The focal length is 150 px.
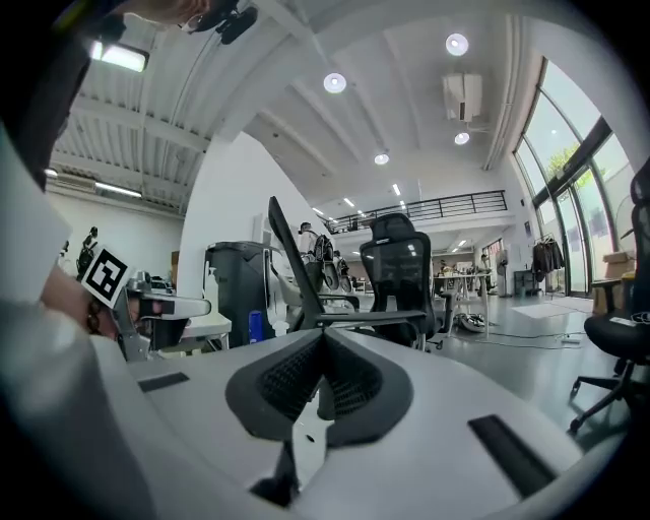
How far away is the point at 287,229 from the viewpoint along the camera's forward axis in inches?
15.03

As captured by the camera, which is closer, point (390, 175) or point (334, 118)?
point (334, 118)

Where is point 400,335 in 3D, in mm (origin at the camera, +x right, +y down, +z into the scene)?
(444, 477, 787)

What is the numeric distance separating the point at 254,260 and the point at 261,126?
18.721ft

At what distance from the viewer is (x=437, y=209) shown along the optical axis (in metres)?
4.713

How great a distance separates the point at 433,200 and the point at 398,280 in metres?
5.599

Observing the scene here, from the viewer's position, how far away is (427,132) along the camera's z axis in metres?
3.742

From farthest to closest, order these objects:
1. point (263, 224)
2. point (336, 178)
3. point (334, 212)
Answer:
1. point (334, 212)
2. point (336, 178)
3. point (263, 224)

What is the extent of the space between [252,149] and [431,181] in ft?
19.446

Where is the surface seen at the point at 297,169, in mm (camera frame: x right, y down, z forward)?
(-1261, -3844, 6303)

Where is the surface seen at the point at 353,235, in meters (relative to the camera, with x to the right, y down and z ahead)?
(1.205, -0.824, 6.327)

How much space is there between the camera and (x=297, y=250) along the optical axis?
15.04 inches

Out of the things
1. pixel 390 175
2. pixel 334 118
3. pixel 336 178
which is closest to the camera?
pixel 334 118

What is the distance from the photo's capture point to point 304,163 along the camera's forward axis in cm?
608.2

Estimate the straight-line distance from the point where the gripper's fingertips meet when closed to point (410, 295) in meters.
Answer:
0.910

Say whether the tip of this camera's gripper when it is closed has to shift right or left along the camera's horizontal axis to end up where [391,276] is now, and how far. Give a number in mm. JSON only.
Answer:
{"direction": "right", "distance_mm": 420}

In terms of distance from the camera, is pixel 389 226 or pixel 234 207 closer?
pixel 389 226

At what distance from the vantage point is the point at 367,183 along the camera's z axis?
6.226 m

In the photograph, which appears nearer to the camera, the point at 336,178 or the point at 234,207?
the point at 234,207

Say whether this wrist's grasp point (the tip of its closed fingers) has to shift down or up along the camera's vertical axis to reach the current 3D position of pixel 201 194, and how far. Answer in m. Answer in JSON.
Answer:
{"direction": "up", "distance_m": 0.668}

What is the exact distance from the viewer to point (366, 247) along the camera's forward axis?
3.421 feet

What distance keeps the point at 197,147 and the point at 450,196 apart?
271.26 inches

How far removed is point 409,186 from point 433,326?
6.349 m

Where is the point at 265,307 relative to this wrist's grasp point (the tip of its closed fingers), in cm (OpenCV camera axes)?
(-53.6, 42.6, 119.8)

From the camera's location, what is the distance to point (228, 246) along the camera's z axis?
1.195 m

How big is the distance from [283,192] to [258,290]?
2691 millimetres

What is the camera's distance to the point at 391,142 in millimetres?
4658
